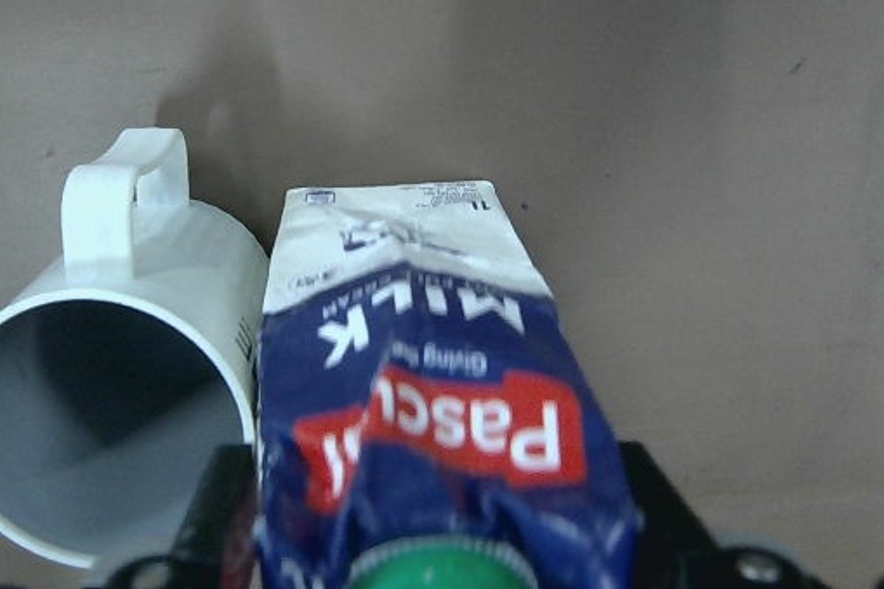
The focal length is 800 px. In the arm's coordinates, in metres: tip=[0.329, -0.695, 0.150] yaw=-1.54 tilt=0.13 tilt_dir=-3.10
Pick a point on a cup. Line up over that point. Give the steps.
Cup: pixel (91, 400)
Going straight down, the gripper lands at: (399, 265)
Offset right in the picture ≈ -0.101 m
Offset up in the picture ≈ -0.028 m
Picture right, in the arm's axes = (cos(yaw), sin(yaw)) = (cos(-1.54), sin(-1.54)) = (0.031, -1.000)
Picture up, in the arm's axes = (-sin(yaw), cos(yaw)) = (1.000, 0.031)
Move = offset right × picture right + offset up × picture up = -0.101 × (0.031, -1.000) + (-0.028) × (1.000, 0.031) = (-0.031, 0.100) m
Target = tip + move = (0.329, -0.695) + (-0.031, 0.100) = (0.298, -0.595) m
Length of the move = √((-0.031)² + 0.100²) = 0.105 m
Lined up before moving (within 0.02 m)? 0.105 ≥ 0.02, so no
